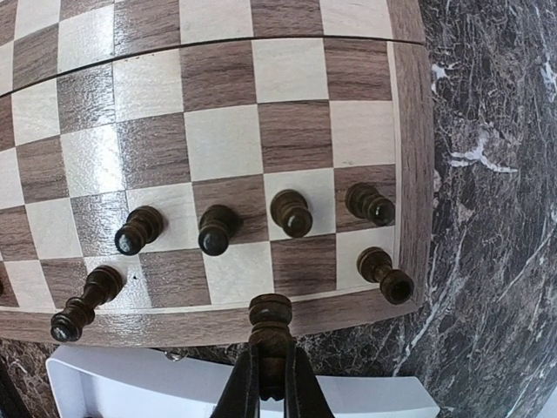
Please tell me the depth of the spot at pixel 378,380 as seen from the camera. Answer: Looks like 7.2 inches.
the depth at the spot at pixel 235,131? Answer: 4.7 inches from the camera.
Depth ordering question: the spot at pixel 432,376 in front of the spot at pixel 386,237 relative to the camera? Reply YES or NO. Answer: NO
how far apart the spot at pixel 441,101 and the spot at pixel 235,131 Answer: About 4.9 inches, straight-line.
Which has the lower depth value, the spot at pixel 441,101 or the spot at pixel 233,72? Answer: The spot at pixel 233,72, I think.
